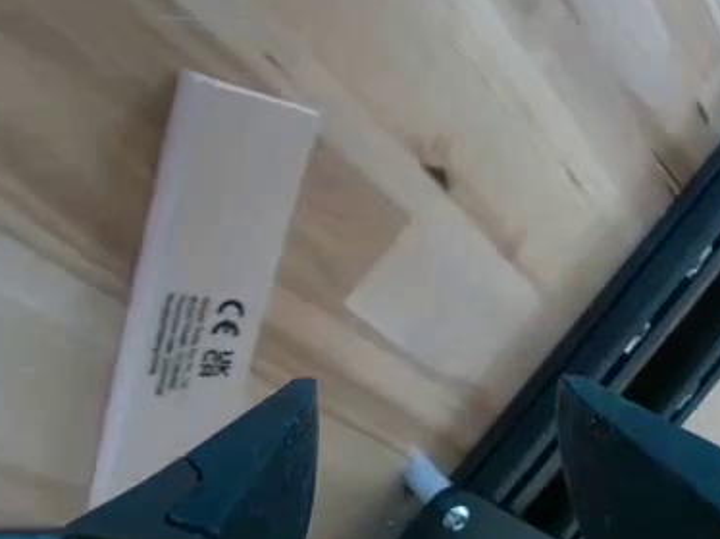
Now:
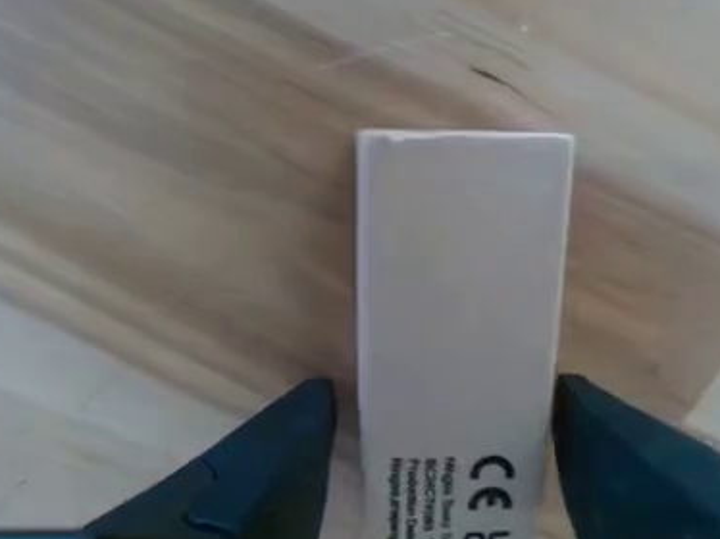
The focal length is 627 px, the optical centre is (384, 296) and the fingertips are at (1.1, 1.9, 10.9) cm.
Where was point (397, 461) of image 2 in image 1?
[171, 295]
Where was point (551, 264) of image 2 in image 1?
[289, 190]
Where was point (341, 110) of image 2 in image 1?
[172, 51]
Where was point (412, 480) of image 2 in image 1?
[178, 309]
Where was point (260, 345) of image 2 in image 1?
[70, 202]
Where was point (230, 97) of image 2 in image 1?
[95, 18]
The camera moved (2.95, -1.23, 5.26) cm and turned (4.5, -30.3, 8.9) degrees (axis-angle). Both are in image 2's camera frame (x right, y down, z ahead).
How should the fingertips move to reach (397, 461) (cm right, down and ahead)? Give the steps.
Same point in image 1: (171, 295)
Lens distortion: small
Corrected for the turn = (171, 295) rotated by (-4.5, 30.3, -8.9) degrees = (517, 351)
Parallax in x = 517 - 397 = 120 px
Pixels from centre = 517 - 384 = 133 px
Depth = (focal length * move right - pixels from centre * move ahead) / parallax = (627 * 2.95 - 133 * 5.26) / 120 = (1849.65 - 699.58) / 120 = 1150.07 / 120 = 9.6 cm
Right of the camera = (x - centre x) * depth / focal length = (397 - 384) * 9.6 / 627 = 0.2 cm
Down from the camera = (y - centre y) * depth / focal length = (461 - 296) * 9.6 / 627 = 2.5 cm
From the fingertips = (right, down, depth) - fingertips = (0.2, 2.5, 9.6) - (1.1, 1.9, 10.9) = (-0.9, 0.6, -1.3) cm
Between the fingers? yes
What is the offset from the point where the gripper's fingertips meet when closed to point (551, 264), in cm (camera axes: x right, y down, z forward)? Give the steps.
Same point in image 1: (289, 190)
Lens distortion: small
Corrected for the turn = (289, 190) rotated by (-4.5, 30.3, -8.9) degrees = (619, 226)
Parallax in x = 619 - 551 = 68 px
Pixels from centre = 619 - 384 = 235 px
Depth = (focal length * move right - pixels from centre * move ahead) / parallax = (627 * 2.95 - 235 * 5.26) / 68 = (1849.65 - 1236.1) / 68 = 613.55 / 68 = 9.0 cm
Right of the camera = (x - centre x) * depth / focal length = (551 - 384) * 9.0 / 627 = 2.4 cm
Down from the camera = (y - centre y) * depth / focal length = (264 - 296) * 9.0 / 627 = -0.5 cm
From the fingertips = (right, down, depth) - fingertips = (2.4, -0.5, 9.0) - (1.1, 1.9, 10.9) = (1.3, -2.4, -1.9) cm
Between the fingers? no
